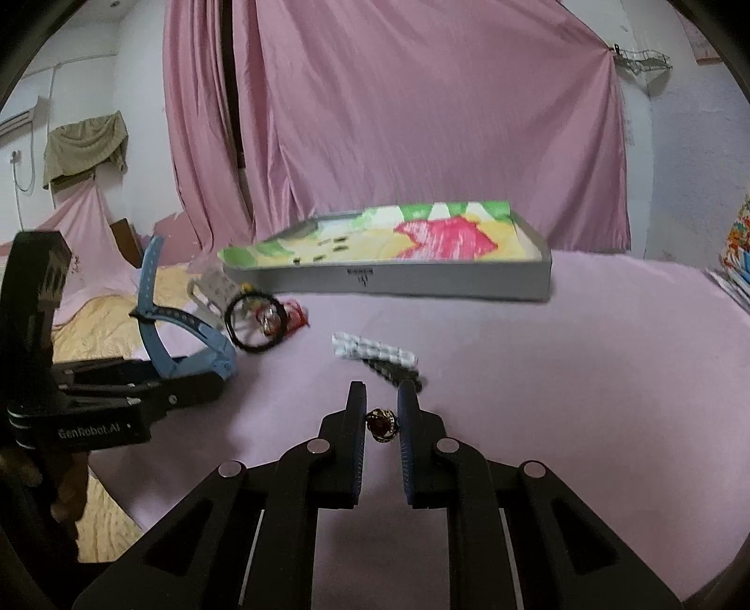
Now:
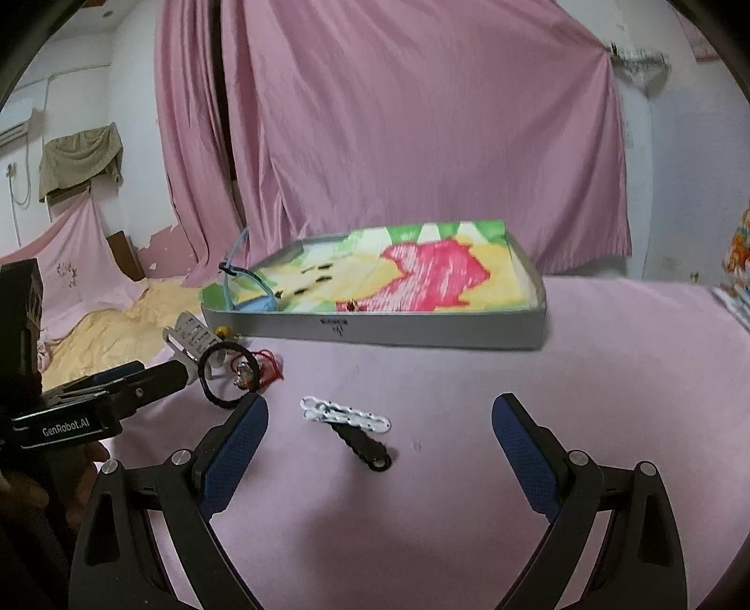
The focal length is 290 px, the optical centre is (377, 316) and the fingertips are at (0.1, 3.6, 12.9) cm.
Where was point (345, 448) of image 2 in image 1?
[377, 377]
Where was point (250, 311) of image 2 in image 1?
[274, 267]
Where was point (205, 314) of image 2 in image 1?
[226, 274]
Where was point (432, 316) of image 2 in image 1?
[452, 264]
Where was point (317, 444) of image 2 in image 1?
[349, 374]
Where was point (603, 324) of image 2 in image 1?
[604, 287]
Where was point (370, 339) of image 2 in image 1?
[392, 289]
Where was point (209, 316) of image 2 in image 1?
[232, 275]
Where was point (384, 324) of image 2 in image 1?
[408, 273]
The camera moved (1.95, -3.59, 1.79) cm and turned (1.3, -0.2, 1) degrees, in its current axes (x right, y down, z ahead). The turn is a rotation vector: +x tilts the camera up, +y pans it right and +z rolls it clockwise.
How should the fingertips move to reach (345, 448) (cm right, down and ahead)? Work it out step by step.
Same point in image 1: (377, 377)
Lens distortion: too large to triangulate
Depth ≈ 15.8 cm
Right of the camera ≈ -1.9 cm
Down from the camera ≈ 7.8 cm
From the fingertips = (right, down, depth) - fingertips = (-1.9, 7.8, 15.8) - (0.1, 3.6, 12.9) = (-2.0, 4.2, 2.9) cm
If I closed now, would that point be between the fingertips? no
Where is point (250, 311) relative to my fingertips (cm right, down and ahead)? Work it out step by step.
Same point in image 1: (274, 267)
Lens distortion: too large to triangulate
Depth ≈ 25.3 cm
Right of the camera ≈ -12.0 cm
Down from the camera ≈ -0.4 cm
From the fingertips = (right, down, depth) - fingertips = (-12.0, -0.4, 25.3) - (0.1, 3.6, 12.9) = (-12.1, -4.0, 12.4) cm
If I closed now, would that point be between the fingertips? no
